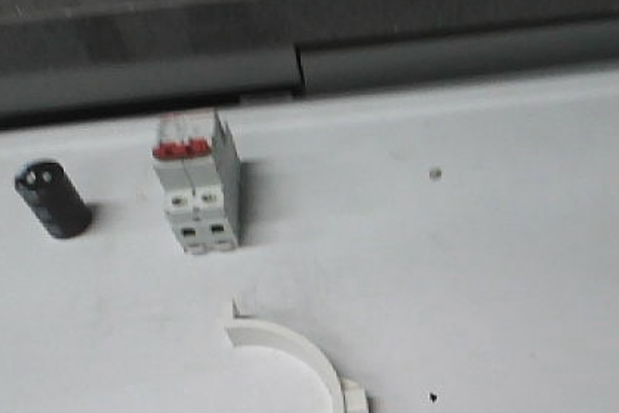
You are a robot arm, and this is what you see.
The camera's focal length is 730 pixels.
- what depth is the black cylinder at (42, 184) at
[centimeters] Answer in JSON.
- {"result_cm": 44.3}
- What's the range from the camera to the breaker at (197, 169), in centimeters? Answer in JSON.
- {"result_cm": 42.1}
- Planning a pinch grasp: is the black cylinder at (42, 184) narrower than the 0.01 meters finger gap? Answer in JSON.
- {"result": false}
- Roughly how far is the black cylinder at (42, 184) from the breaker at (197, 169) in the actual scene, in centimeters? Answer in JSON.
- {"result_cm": 10.1}
